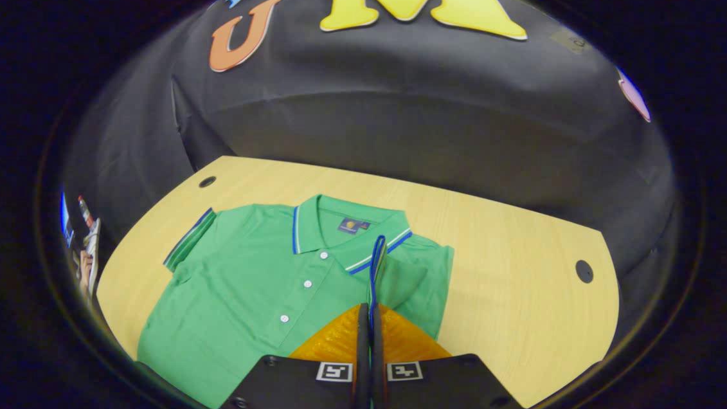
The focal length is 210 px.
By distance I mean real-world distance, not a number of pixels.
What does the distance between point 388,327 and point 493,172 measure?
0.340 m

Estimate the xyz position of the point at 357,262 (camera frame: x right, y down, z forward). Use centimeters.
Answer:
(-0.8, 7.9, 23.9)

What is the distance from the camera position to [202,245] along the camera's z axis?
0.253 meters

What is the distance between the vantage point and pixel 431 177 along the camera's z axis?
37.7cm

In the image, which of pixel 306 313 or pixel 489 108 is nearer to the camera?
pixel 306 313

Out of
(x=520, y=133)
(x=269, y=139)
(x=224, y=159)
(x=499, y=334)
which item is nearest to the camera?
(x=499, y=334)

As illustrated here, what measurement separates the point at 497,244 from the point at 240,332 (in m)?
0.362

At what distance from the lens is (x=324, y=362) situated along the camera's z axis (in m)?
0.059

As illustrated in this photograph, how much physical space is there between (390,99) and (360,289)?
1.066 feet

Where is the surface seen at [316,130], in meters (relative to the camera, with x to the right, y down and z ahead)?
(-0.097, -0.174, 0.397)

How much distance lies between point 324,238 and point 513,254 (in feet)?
0.907

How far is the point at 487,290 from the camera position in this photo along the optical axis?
194mm

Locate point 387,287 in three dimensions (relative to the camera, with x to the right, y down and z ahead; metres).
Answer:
(0.024, 0.096, 0.195)

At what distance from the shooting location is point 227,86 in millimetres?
371

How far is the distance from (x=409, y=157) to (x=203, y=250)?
0.399 metres

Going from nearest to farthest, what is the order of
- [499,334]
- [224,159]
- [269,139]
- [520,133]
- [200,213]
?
1. [499,334]
2. [520,133]
3. [200,213]
4. [269,139]
5. [224,159]

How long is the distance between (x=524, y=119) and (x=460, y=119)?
113mm

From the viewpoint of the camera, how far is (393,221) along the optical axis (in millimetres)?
290

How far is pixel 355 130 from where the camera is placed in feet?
1.206

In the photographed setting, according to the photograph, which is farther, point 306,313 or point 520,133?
point 520,133

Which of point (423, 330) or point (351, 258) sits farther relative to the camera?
point (351, 258)

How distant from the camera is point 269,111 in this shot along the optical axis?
394 mm

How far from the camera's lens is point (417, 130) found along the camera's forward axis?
0.324 m
